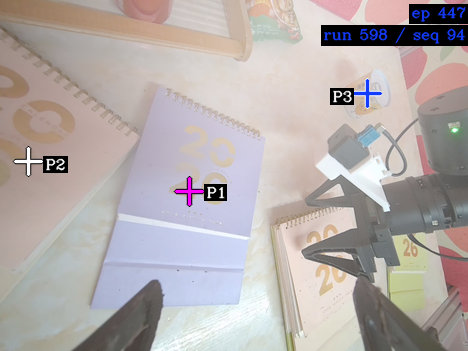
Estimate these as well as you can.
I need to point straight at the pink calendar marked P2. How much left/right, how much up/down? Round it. You'd go 18 centimeters to the left and 2 centimeters up.
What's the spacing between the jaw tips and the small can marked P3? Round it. My estimate: 42 centimeters.
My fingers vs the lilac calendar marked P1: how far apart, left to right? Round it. For the lilac calendar marked P1: 7 centimeters to the left.
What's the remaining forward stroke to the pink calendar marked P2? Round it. Estimated 9 centimeters.
